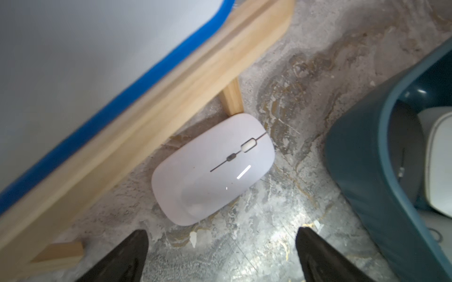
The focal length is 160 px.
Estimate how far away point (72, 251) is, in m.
0.121
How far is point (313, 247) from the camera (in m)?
0.078
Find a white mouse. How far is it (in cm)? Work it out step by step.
Position in the image: (211, 170)
Edges: (160, 206), (266, 132)
Size in the image = sqrt((266 - 160)^2 + (206 - 132)^2) = 129 px
Actual size: about 10.4 cm
Distance from the camera = focal length * actual size / size in the image = 160 * 10.4 / 129 = 12.9 cm
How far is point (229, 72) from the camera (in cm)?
7.2
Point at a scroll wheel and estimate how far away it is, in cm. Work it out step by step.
Position in the image: (250, 143)
Edges: (241, 150), (255, 140)
Size in the image = sqrt((255 - 241)^2 + (150 - 140)^2) = 17 px
Actual size: about 1.5 cm
Distance from the camera = focal length * actual size / size in the image = 160 * 1.5 / 17 = 14.1 cm
